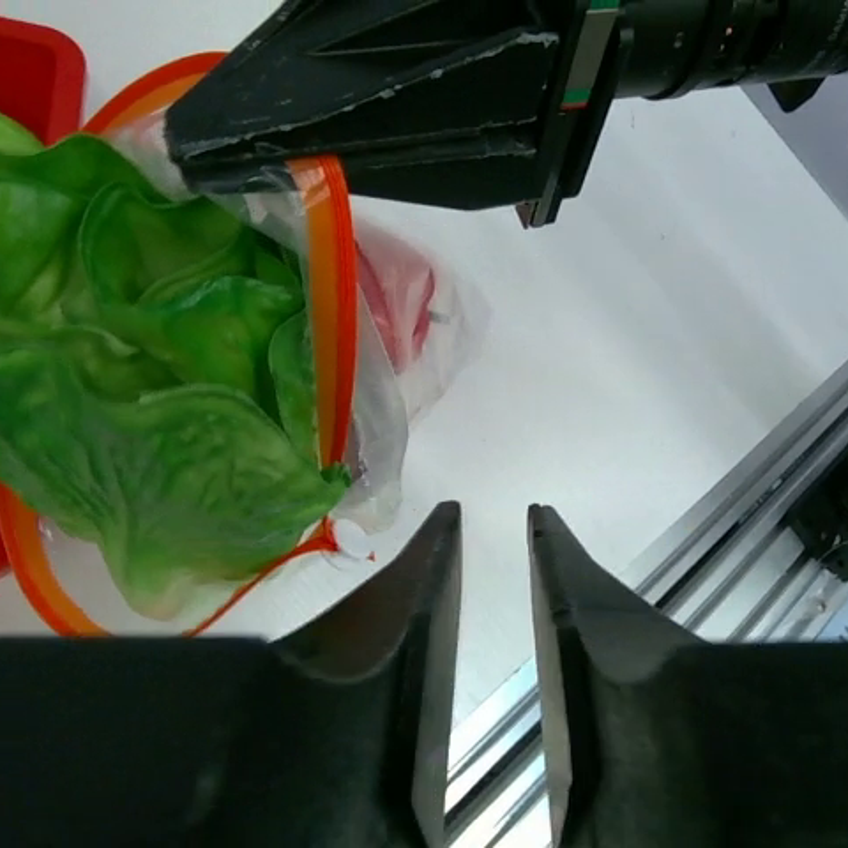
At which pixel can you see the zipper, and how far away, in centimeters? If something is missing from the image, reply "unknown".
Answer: column 343, row 301, 16 centimetres
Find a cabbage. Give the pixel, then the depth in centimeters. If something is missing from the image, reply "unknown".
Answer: column 119, row 389, 16 centimetres
